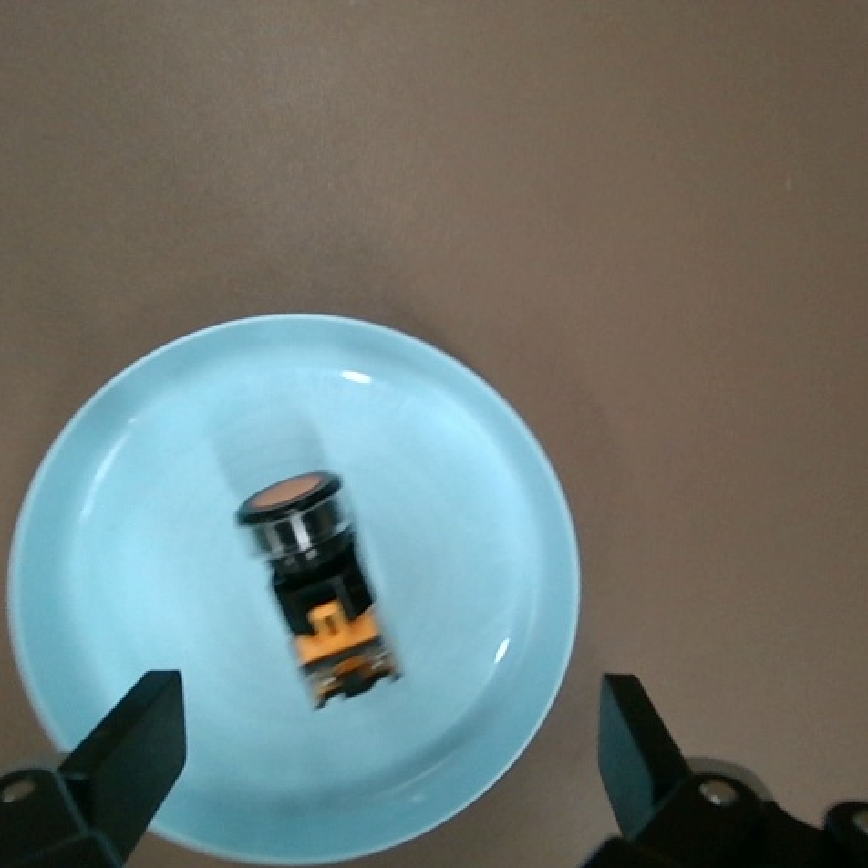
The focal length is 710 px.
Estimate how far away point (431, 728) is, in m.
0.253
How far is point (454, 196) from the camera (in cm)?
24.8
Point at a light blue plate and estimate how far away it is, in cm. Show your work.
Location: (135, 575)
Edge pixels: (87, 403), (506, 768)
Size in the image = √((506 - 87)² + (768 - 403)²) = 556 px
Actual size ≈ 18.7 cm
Depth = focal length × actual size / size in the image = 710 × 18.7 / 556 = 23.9 cm
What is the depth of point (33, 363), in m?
0.239
